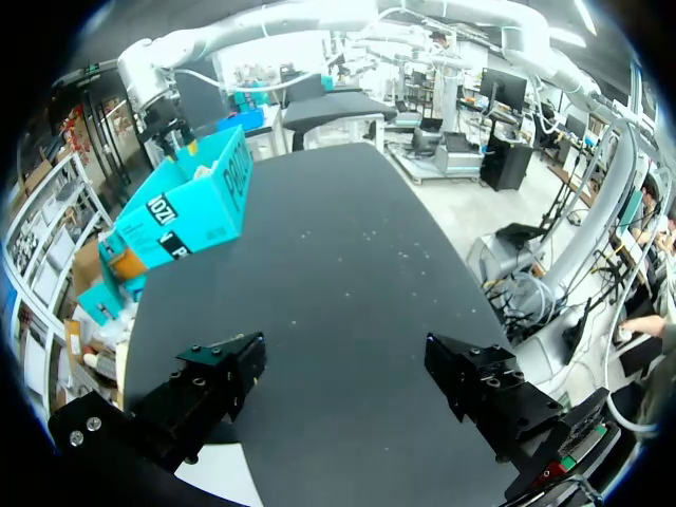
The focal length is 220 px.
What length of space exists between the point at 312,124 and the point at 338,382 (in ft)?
4.292

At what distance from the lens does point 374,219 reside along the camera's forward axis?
43.9 cm

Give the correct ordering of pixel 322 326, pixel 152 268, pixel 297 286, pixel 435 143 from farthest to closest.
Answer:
pixel 435 143
pixel 152 268
pixel 297 286
pixel 322 326

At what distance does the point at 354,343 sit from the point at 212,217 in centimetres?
34.5

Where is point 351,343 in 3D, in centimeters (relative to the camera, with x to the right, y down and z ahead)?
(0.9, 11.2, 28.3)

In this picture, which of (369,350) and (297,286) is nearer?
(369,350)

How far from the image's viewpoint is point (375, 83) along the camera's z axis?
3182mm

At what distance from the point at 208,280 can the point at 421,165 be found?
6.713 ft

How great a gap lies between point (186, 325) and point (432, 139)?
8.213 ft

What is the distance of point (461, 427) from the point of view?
7.50 inches

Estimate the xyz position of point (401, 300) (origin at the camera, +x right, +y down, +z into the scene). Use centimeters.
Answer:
(8.5, 6.0, 31.8)

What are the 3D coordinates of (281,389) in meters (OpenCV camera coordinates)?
(-0.081, 0.167, 0.245)

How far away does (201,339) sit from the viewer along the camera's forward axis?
11.44 inches

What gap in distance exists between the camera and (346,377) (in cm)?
25.3

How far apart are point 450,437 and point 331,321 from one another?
0.232 metres

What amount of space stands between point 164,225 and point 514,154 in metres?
2.398

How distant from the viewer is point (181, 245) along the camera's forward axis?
0.390 metres

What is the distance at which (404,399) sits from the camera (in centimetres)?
22.8

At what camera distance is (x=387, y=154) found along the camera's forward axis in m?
2.205

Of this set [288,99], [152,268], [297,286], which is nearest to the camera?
[297,286]

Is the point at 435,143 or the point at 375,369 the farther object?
the point at 435,143

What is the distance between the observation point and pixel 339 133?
290.7cm

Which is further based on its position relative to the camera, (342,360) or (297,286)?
(297,286)
